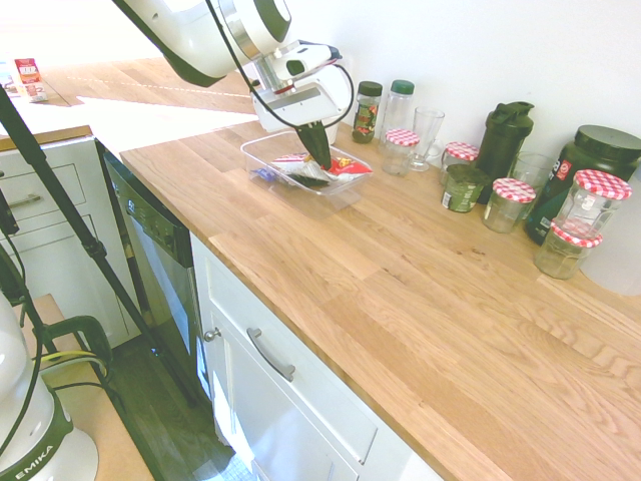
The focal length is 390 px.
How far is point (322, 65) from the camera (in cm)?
61.4
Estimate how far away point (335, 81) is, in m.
0.609
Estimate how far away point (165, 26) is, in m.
0.476
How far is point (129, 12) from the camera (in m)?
0.438
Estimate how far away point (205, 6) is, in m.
0.513
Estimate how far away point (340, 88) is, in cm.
61.5
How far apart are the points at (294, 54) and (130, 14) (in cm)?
24.5
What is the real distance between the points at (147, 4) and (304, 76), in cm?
24.1
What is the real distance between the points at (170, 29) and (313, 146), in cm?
30.4
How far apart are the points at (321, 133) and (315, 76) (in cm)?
11.8
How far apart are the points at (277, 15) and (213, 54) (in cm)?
10.1
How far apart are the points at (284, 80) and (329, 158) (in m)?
0.166
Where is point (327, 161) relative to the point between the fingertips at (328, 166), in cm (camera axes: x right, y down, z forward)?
-0.2, -0.6, -1.7
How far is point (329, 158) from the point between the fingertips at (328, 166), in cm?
1.9
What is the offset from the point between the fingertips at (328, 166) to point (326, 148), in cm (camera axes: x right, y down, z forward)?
-0.4, -2.8, -2.6
